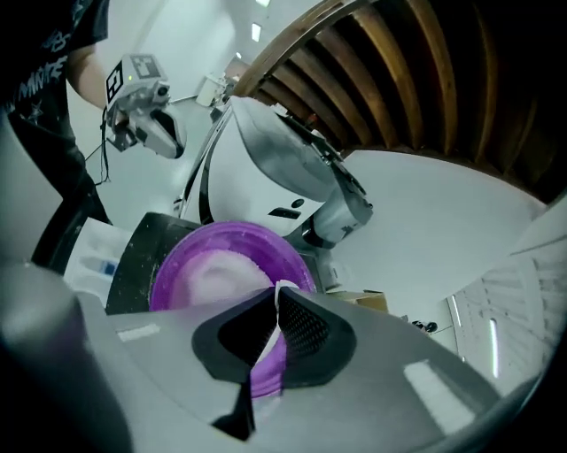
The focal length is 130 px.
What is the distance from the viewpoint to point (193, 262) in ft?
0.440

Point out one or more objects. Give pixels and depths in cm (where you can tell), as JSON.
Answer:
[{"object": "powder", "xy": [213, 275], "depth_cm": 15.2}, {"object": "white scoop handle", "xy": [277, 287]}]

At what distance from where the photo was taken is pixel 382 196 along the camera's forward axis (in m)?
1.055

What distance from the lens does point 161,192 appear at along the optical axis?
3.334 ft

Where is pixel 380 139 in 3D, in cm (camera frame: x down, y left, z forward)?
(-87.2, -102.3, 106.7)

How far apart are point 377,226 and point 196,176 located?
136.4cm

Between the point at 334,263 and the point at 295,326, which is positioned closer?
the point at 295,326

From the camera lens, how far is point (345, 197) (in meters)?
0.809

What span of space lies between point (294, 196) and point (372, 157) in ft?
4.380

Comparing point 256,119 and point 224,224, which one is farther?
point 256,119

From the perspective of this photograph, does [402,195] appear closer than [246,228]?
No

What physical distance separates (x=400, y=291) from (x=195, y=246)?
4.353 ft

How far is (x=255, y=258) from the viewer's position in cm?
19.6

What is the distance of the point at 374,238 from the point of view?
1041 millimetres

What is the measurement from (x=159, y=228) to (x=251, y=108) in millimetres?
446

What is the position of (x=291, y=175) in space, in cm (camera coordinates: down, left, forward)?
(-13.8, -2.9, 37.4)

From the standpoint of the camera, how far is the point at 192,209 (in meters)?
0.530

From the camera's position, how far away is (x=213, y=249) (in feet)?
0.506
